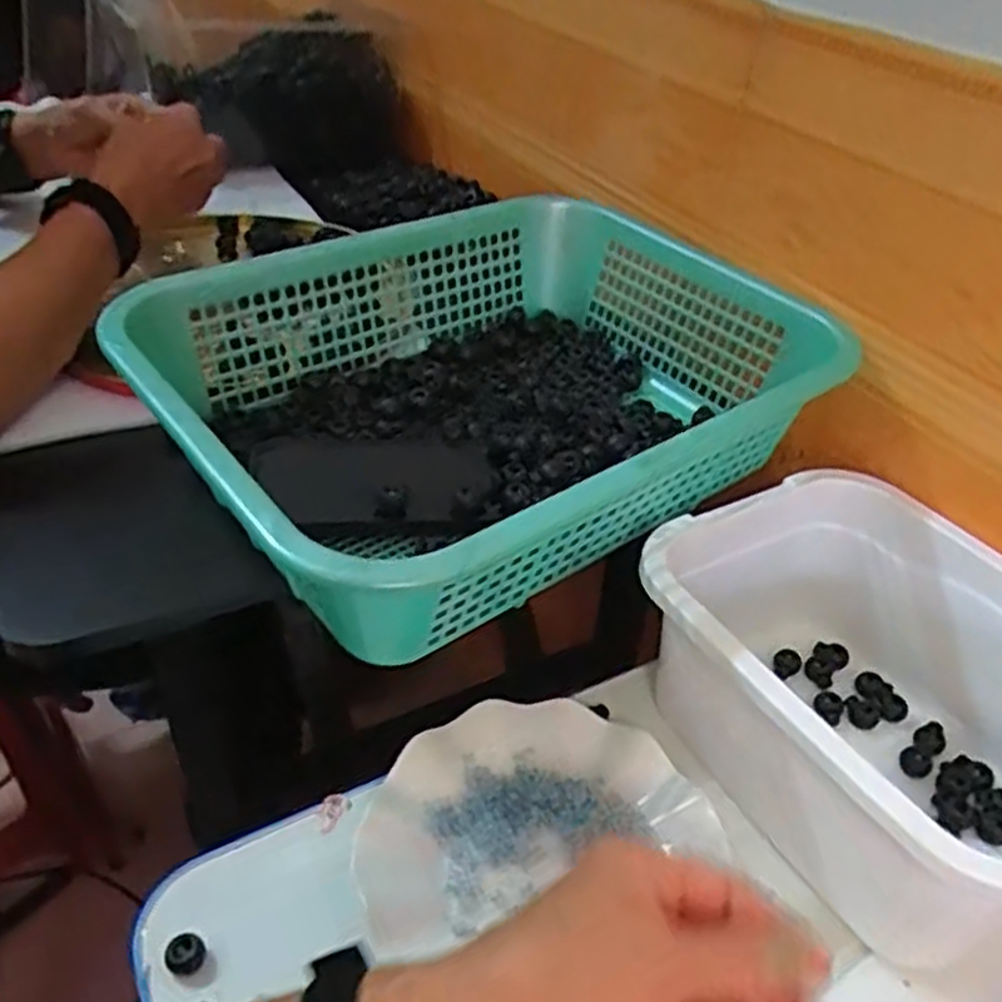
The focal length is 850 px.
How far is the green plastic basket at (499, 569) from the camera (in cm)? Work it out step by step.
Edges: (296, 598), (822, 309)
Physical size ≈ 37.4 cm
Apparent size = √((822 − 296)² + (598 − 309)²) = 600 px
Distance from the camera = focal length × physical size ÷ apparent size = 850 × 37.4 ÷ 600 = 53.0 cm
